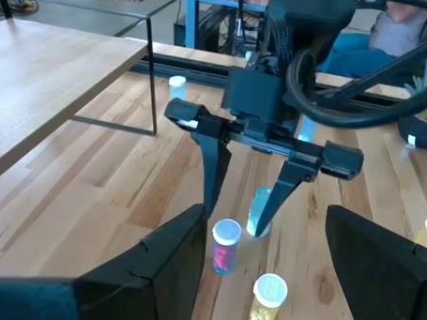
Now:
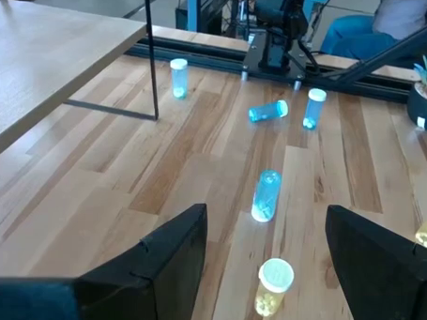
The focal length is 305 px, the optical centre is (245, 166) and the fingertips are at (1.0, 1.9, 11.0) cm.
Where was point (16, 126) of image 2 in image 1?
[21, 145]
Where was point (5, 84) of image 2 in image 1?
[10, 104]
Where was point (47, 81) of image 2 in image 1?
[50, 101]
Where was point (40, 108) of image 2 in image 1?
[44, 127]
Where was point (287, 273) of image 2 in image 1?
[281, 288]
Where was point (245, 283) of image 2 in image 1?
[240, 299]
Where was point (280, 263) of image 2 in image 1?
[274, 278]
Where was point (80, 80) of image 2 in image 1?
[82, 99]
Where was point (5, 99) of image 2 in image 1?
[10, 119]
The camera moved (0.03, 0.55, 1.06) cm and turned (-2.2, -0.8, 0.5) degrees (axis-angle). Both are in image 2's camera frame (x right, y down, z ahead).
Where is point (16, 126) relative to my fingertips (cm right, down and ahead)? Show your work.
Same point in image 1: (21, 145)
Lens distortion: small
Corrected for the turn = (21, 145) rotated by (2.2, 0.8, -0.5) degrees = (27, 135)
Disparity in x = 27 - 16 = 11 px
Pixels from centre = 27 - 245 = -218 px
Depth = (focal length × move right - pixels from centre × move ahead) / disparity = (305 × 0.03 - (-218) × 1.06) / 11 = (9.15 - (-231.08)) / 11 = 240.23 / 11 = 21.8 cm
Right of the camera ≈ -16.6 cm
Down from the camera ≈ -2.9 cm
Offset = (right, down, depth) - fingertips = (-16.6, -2.9, 21.8) - (1.0, 1.9, 11.0) = (-17.6, -4.8, 10.8) cm
Between the fingers? no
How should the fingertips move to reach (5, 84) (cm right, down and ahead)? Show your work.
Same point in image 1: (10, 104)
Lens distortion: small
Corrected for the turn = (10, 104) rotated by (2.2, 0.8, -0.5) degrees = (14, 94)
Disparity in y = 94 - 84 = 10 px
Pixels from centre = 94 - 166 = -72 px
Depth = (focal length × move down - pixels from centre × move ahead) / disparity = (305 × 0.55 - (-72) × 1.06) / 10 = (167.75 - (-76.32)) / 10 = 244.07 / 10 = 24.4 cm
Right of the camera ≈ -19.5 cm
Down from the camera ≈ -6.6 cm
Offset = (right, down, depth) - fingertips = (-19.5, -6.6, 24.4) - (1.0, 1.9, 11.0) = (-20.5, -8.5, 13.4) cm
Between the fingers? no
